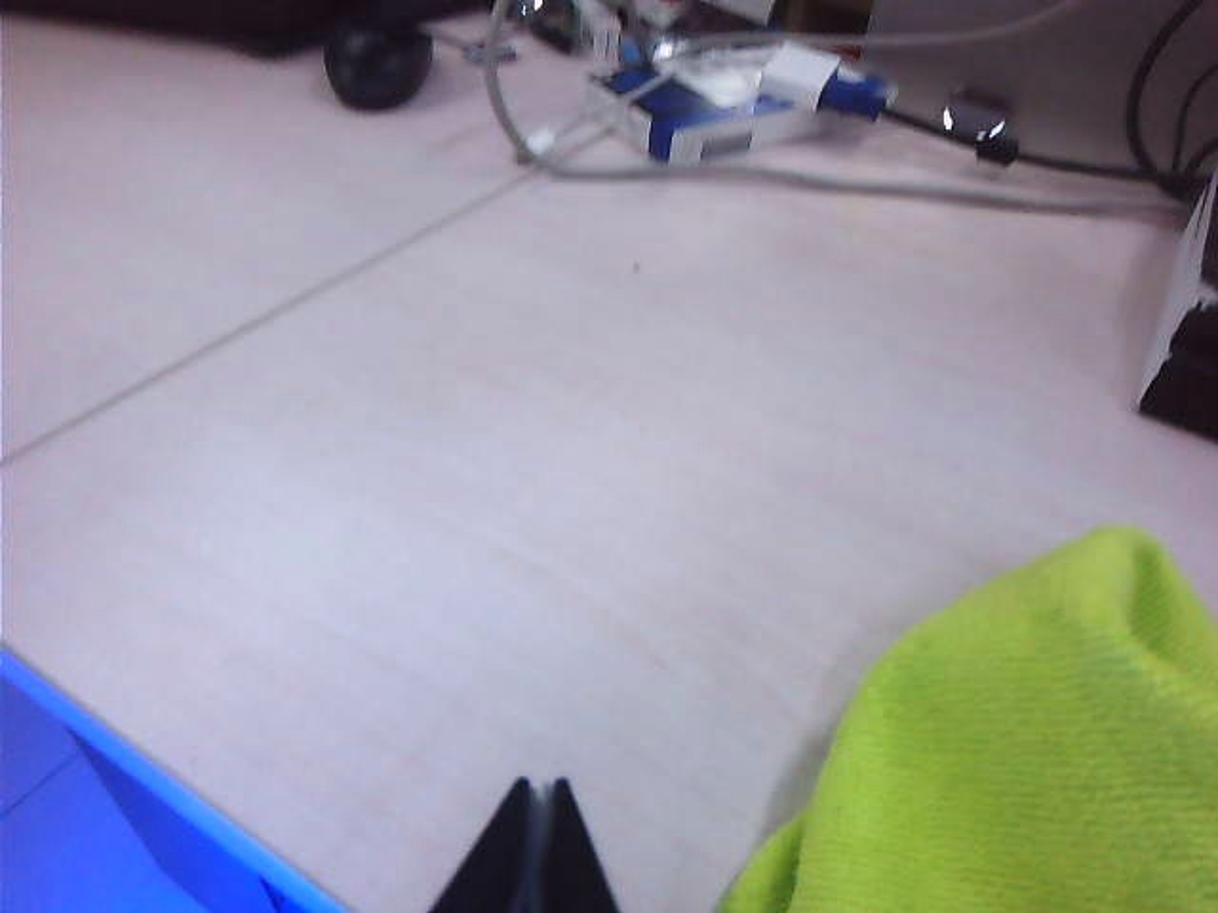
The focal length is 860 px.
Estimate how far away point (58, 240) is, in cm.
39.0
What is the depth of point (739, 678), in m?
0.246
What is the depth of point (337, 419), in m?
0.314
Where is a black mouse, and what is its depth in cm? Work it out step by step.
Location: (377, 67)
Endpoints: (325, 64), (427, 72)
Size in the image = √((427 - 325)² + (72 - 64)²) = 102 px
True size ≈ 6.0 cm
Distance = focal length × true size / size in the image = 860 × 6.0 / 102 = 50.6 cm
